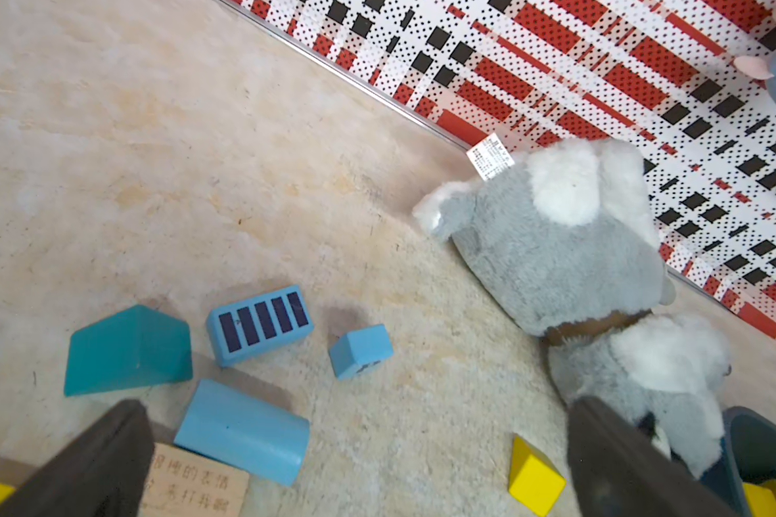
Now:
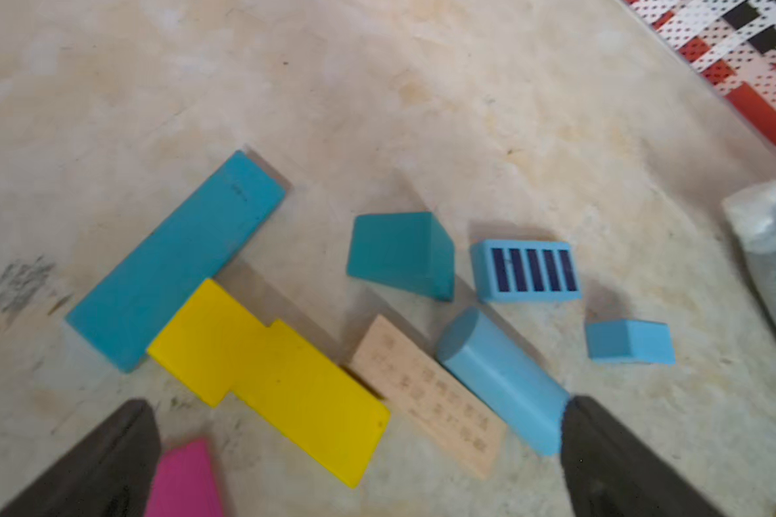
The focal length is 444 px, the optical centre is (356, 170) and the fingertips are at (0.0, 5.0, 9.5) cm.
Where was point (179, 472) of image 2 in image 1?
out of view
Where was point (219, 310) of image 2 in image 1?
out of view
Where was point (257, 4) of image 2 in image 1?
out of view
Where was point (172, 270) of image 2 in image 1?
out of view
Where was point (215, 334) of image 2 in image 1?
out of view
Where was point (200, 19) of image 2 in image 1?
out of view
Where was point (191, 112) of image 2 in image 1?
out of view
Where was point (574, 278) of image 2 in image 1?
[306, 314]
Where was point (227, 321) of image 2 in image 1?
out of view
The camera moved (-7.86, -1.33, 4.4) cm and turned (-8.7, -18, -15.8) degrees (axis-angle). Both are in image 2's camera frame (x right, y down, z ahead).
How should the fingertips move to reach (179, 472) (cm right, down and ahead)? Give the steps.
In image 1: out of view, so can't triangulate
Depth by eye ≈ 15.1 cm
Right of the camera ≈ -6.1 cm
Down from the camera ≈ 9.6 cm
Offset = (right, down, depth) − fingertips = (-6.1, 9.6, 15.1) − (0.0, 5.0, 9.5) = (-6.1, 4.6, 5.6) cm
Between the fingers? no
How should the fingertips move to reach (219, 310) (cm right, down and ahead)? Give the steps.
In image 1: out of view, so can't triangulate
Depth by eye ≈ 16.1 cm
Right of the camera ≈ -5.0 cm
Down from the camera ≈ 4.8 cm
Offset = (right, down, depth) − fingertips = (-5.0, 4.8, 16.1) − (0.0, 5.0, 9.5) = (-5.0, -0.2, 6.6) cm
Between the fingers? no
